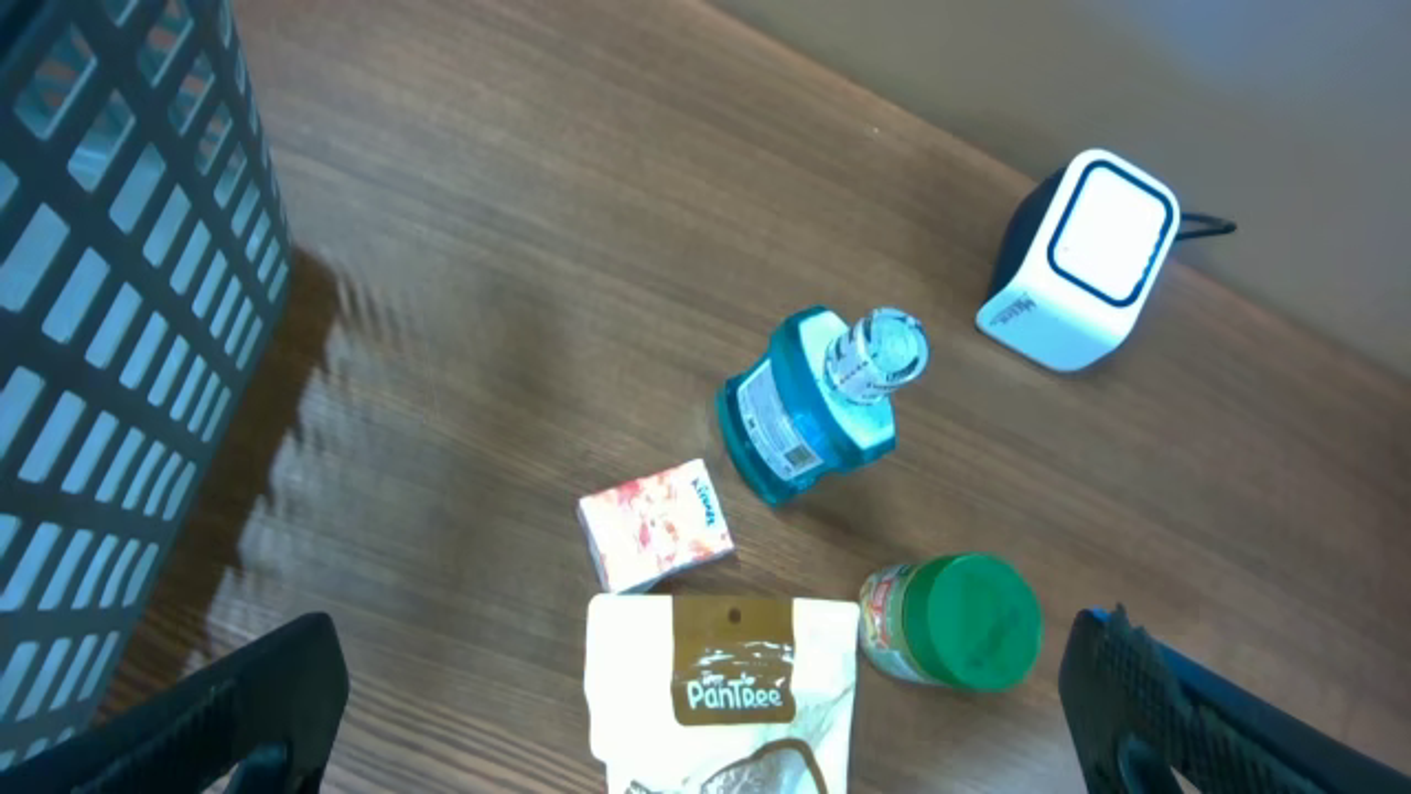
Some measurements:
Q1. Does a 1.3 inches opening suffice to grasp the jar across its width?
A1. No.

Q2. How much does the jar measure along its longest side?
A2. 3.7 inches.

Q3. Distance between the jar at 953,618 and the blue mouthwash bottle at 805,404 please
A3. 5.3 inches.

Q4. Guess how far the jar is from the lens.
A4. 13.8 inches.

